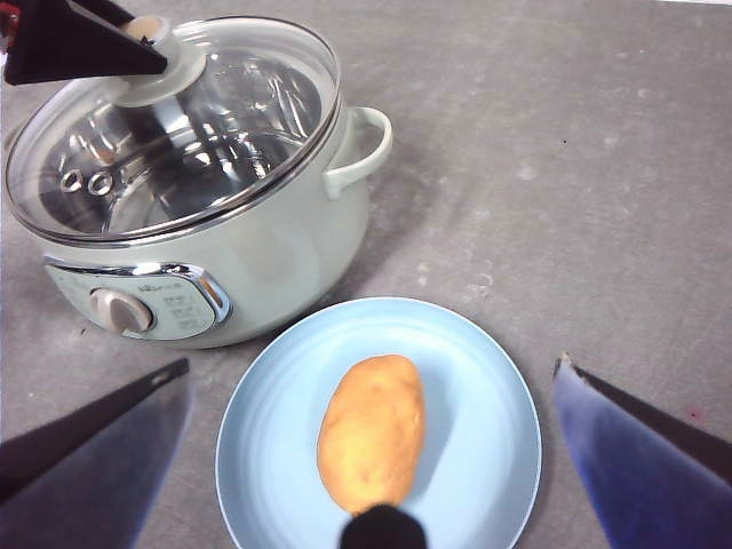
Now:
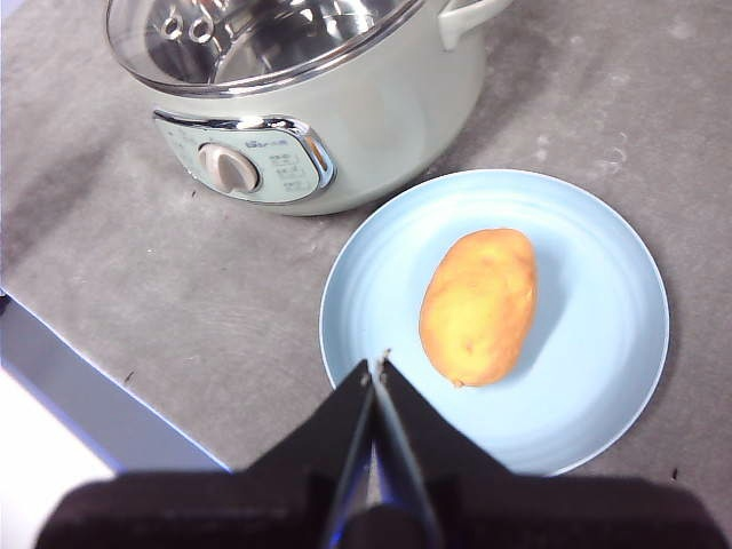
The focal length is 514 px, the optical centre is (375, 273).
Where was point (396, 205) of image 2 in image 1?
[292, 334]
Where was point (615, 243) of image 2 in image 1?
[490, 360]
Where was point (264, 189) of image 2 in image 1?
[158, 328]
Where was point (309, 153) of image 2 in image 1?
[204, 294]
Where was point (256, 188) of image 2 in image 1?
[150, 327]
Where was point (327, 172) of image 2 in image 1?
[223, 309]
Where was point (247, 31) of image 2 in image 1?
[143, 174]
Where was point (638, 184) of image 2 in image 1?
[505, 305]
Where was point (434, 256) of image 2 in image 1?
[331, 382]
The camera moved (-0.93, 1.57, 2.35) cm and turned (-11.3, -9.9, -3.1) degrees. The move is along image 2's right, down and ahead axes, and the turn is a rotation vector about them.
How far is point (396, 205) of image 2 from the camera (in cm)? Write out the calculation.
Match in image 1: (292, 334)
Lens distortion: small
Corrected for the turn = (292, 334) rotated by (11.3, 9.9, 3.1) degrees = (382, 230)
Shift in y = 230 - 205 = 25 px
Pixels from centre = 230 - 273 = -43 px
Depth = (focal length * move down - pixels from centre * move ahead) / shift = (514 * 1.57 - (-43) * 2.35) / 25 = (806.98 - (-101.05)) / 25 = 908.03 / 25 = 36.3 cm
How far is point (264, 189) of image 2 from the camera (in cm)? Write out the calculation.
Match in image 1: (158, 328)
Lens distortion: small
Corrected for the turn = (158, 328) rotated by (11.3, 9.9, 3.1) degrees = (257, 217)
Shift in y = 217 - 189 = 28 px
Pixels from centre = 217 - 273 = -56 px
Depth = (focal length * move down - pixels from centre * move ahead) / shift = (514 * 1.57 - (-56) * 2.35) / 28 = (806.98 - (-131.6)) / 28 = 938.58 / 28 = 33.5 cm
